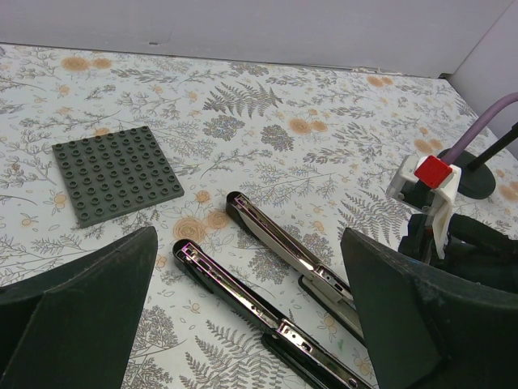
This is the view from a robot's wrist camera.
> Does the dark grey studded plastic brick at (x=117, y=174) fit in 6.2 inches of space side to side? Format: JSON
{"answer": true}
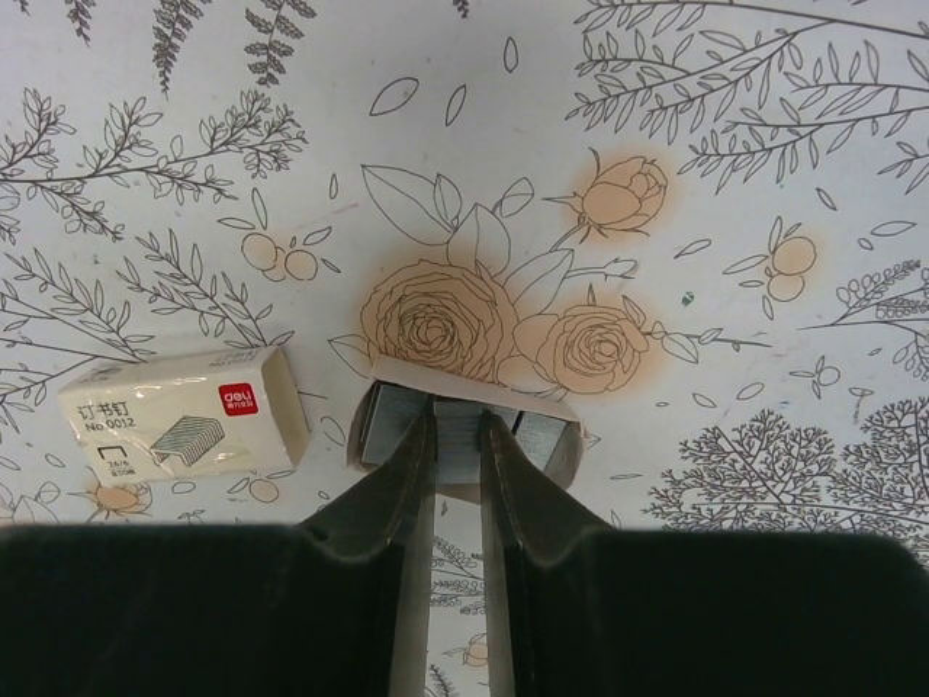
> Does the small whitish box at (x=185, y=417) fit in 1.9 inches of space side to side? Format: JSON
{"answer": true}
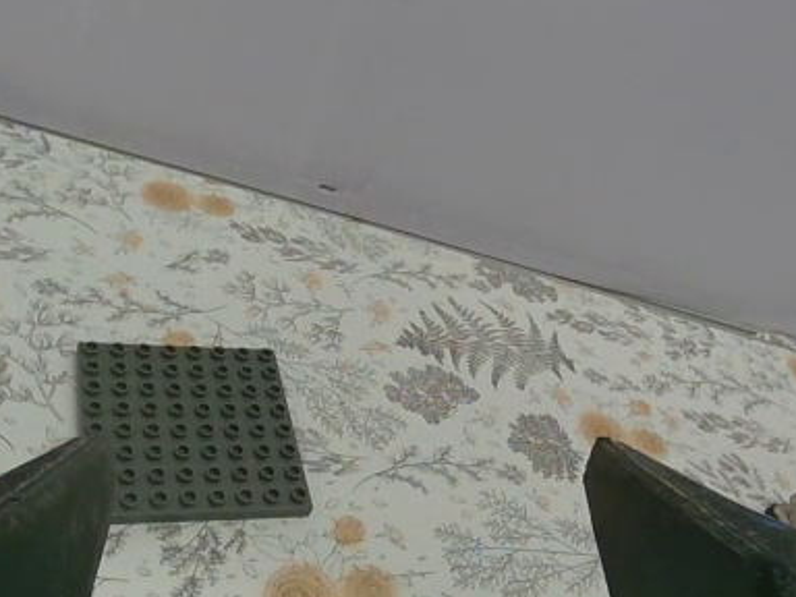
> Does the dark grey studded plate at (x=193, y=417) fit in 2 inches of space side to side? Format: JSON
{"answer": false}
